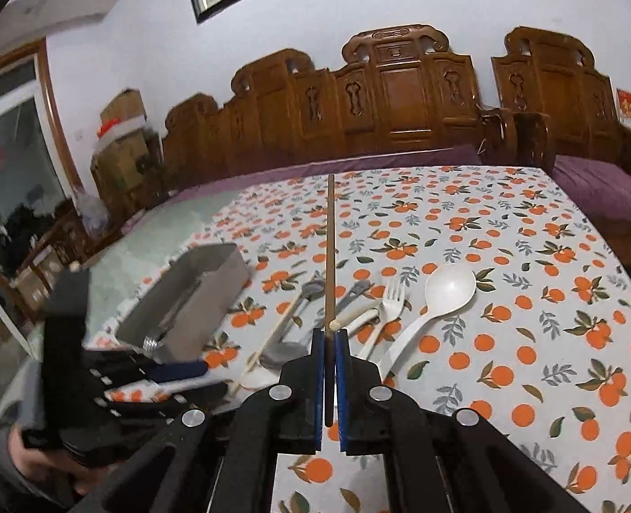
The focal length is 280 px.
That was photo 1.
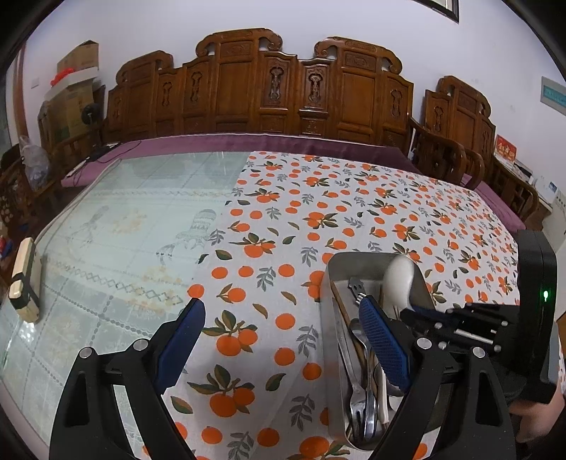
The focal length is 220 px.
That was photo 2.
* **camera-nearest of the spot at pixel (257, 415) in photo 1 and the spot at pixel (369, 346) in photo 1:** the spot at pixel (257, 415) in photo 1
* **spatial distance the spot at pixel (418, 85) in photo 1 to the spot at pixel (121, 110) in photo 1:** 2124 mm
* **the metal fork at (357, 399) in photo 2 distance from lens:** 157 mm
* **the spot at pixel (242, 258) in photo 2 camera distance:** 297 mm
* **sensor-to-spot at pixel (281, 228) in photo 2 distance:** 348 mm
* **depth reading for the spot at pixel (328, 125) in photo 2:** 1073 mm
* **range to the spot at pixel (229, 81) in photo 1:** 1435 mm
